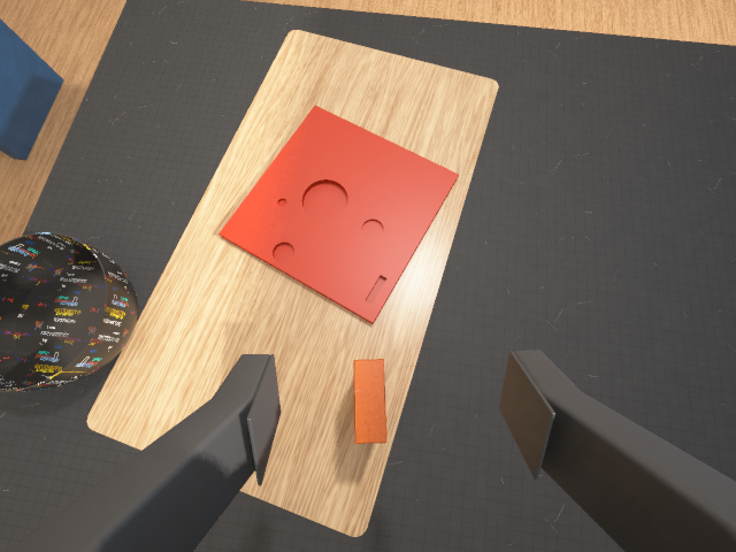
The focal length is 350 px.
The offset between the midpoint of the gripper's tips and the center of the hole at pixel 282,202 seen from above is 8.7 in.
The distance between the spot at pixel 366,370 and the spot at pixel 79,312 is 13.0 in.
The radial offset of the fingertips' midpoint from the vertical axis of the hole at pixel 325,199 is 8.0 in.
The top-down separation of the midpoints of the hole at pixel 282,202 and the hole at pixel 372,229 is 4.2 in.
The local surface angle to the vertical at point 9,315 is 21 deg.
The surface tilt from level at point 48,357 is 0 deg.
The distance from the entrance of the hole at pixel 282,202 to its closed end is 0.2 in.
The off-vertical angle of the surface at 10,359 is 19 deg.
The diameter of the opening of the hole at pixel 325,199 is 2.0 in.
